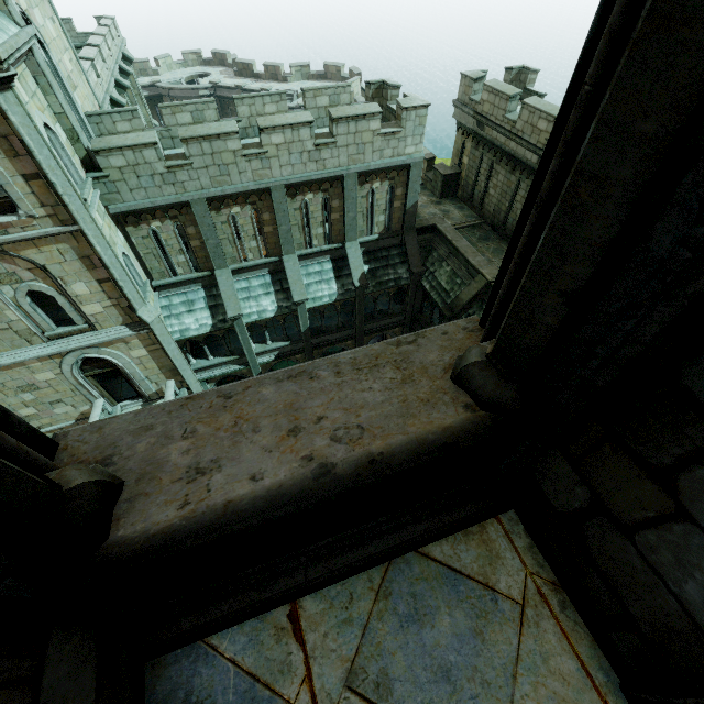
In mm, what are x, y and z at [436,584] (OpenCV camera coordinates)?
(440, 1217, 1841)

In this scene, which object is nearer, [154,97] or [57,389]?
[57,389]

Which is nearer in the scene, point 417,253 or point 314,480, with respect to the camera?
point 314,480

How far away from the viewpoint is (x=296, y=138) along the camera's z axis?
13477 mm

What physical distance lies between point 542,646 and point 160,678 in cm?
180

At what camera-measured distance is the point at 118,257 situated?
12359 millimetres

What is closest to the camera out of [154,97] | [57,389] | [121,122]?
[121,122]

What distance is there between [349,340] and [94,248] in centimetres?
1305

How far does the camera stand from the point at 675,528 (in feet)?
3.78

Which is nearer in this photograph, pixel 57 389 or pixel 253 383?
pixel 253 383

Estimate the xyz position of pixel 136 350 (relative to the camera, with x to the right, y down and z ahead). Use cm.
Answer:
(-924, -7, 1512)

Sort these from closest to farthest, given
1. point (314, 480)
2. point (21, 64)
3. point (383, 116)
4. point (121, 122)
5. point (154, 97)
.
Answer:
1. point (314, 480)
2. point (21, 64)
3. point (121, 122)
4. point (383, 116)
5. point (154, 97)

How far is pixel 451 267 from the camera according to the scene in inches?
712

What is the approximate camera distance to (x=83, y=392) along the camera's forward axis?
15.7m

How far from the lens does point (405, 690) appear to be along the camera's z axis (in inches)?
62.5

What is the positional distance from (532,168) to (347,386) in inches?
731

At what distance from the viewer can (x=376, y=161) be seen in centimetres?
1523

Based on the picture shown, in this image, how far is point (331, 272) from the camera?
59.9 feet

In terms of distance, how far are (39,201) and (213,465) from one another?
43.9ft

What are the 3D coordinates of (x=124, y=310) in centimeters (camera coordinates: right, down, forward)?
(-891, -162, 1380)

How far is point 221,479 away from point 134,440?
1.52ft

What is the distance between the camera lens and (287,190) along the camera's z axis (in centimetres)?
1499

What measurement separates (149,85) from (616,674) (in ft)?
174
